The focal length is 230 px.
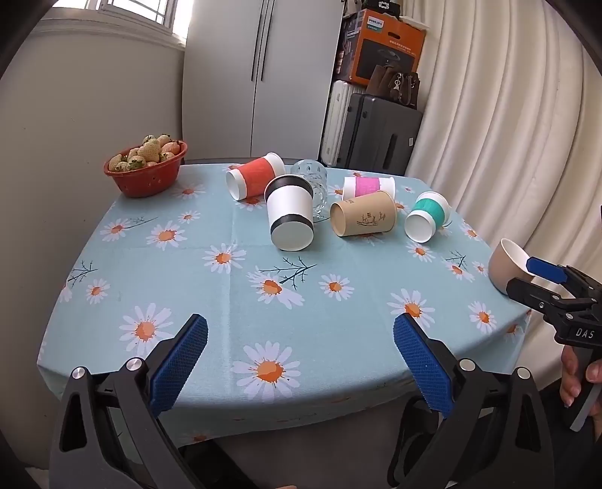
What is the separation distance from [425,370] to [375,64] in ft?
5.056

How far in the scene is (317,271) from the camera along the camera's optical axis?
0.958 ft

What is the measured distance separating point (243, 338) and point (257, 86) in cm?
157.6

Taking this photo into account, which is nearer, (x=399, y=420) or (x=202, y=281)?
(x=202, y=281)

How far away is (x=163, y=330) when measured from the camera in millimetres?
196

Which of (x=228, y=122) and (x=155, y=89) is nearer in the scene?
(x=155, y=89)

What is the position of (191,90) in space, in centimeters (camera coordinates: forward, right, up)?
(113.5, -73.5, 107.3)

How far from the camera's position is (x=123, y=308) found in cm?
20.1

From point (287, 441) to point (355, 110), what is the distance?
59.52 inches

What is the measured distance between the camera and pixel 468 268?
0.346 meters

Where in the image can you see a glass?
[314,184]

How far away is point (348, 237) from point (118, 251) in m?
0.353

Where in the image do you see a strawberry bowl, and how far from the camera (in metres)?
(146, 171), 0.316 metres

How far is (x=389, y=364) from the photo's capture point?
20.5cm

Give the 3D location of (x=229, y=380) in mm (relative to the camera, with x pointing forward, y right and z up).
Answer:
(175, -64, -112)

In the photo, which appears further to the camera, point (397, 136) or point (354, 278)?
point (397, 136)

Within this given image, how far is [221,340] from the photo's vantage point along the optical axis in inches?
8.01

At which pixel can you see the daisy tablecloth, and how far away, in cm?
(233, 271), 27.3 cm

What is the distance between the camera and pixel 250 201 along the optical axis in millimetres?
398

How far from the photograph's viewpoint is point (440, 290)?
29.3 cm
